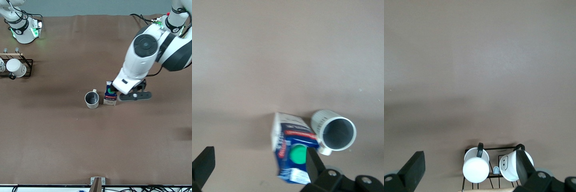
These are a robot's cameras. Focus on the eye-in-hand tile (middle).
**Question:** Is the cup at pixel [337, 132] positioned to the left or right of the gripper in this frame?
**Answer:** Right.

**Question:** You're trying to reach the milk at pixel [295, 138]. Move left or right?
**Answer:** Right.

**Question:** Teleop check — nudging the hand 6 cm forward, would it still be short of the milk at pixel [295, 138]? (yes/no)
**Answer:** Yes.

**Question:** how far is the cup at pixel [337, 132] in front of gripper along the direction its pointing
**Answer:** 10.2 in.

